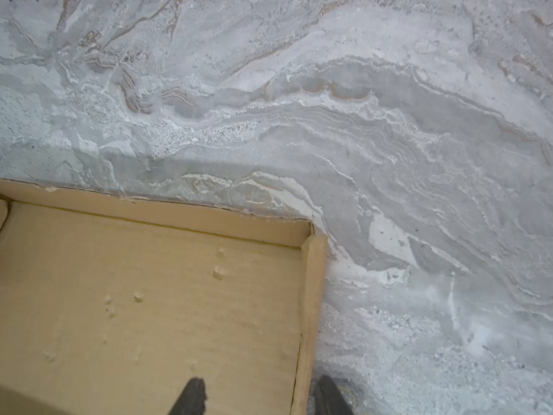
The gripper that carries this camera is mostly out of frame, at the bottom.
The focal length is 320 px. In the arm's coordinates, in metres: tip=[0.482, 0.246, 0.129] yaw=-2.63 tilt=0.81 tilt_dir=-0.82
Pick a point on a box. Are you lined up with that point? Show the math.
Box: pixel (106, 297)
Going straight down, the gripper lands at: (297, 356)
Gap right in the picture ≈ -0.141 m
Gap up in the picture ≈ 0.037 m
Picture right, in the arm's axes = (cos(yaw), sin(yaw)) = (cos(-2.63), sin(-2.63)) = (-0.872, -0.490)
Picture up, in the arm's axes = (-sin(yaw), cos(yaw)) = (0.490, -0.872)
Move = gap right × picture right + gap up × picture up = -0.141 × (-0.872, -0.490) + 0.037 × (0.490, -0.872) = (0.141, 0.037) m
Target = tip + move = (0.482, 0.246) + (0.141, 0.037) = (0.623, 0.283) m
Distance to move = √(0.141² + 0.037²) = 0.146 m
Lined up (within 0.02 m)? 0.146 ≥ 0.02, so no
